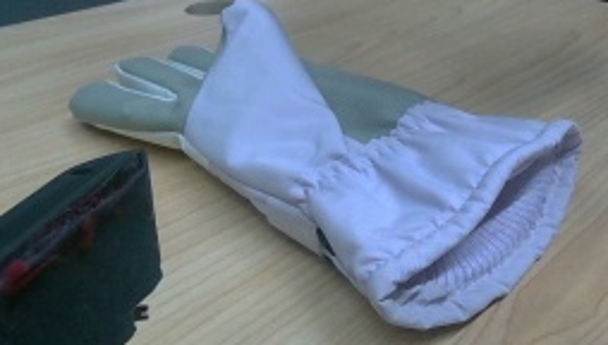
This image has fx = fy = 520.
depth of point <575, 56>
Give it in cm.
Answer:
33.1
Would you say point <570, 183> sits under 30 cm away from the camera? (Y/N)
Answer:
Y
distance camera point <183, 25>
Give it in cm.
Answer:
43.9
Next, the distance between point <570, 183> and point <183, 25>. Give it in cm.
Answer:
34.3
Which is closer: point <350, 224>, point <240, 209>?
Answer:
point <350, 224>
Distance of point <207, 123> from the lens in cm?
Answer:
22.2
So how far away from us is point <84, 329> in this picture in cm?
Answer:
7.3
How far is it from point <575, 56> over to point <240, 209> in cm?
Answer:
25.4
